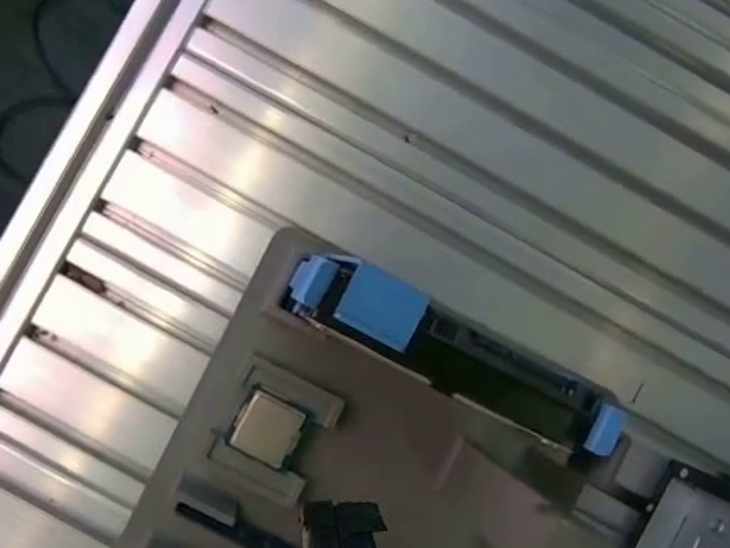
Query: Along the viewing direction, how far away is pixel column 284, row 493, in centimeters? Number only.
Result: 35.3
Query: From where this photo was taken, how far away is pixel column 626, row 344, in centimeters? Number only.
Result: 39.9
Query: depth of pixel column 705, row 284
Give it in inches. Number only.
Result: 16.0
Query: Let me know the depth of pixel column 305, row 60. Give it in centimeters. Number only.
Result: 38.0
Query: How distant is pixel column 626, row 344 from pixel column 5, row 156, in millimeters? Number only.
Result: 1111
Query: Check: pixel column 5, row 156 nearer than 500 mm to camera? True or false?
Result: false
